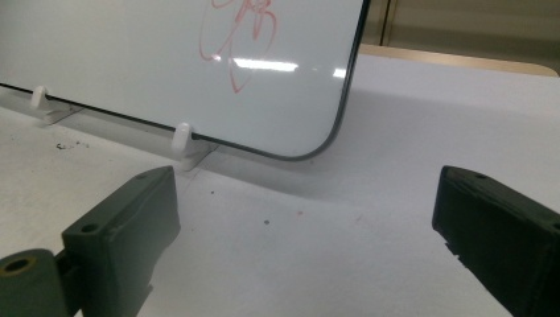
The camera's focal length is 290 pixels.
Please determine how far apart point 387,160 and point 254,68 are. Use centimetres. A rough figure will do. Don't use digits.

twelve centimetres

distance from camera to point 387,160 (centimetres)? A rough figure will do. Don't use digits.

twenty-two centimetres

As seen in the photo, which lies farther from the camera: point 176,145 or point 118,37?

point 118,37

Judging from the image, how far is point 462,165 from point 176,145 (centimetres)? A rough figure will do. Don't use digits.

twenty-one centimetres

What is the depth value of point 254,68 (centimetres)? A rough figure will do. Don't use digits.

nineteen centimetres

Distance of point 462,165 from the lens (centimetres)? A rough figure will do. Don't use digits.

twenty-one centimetres

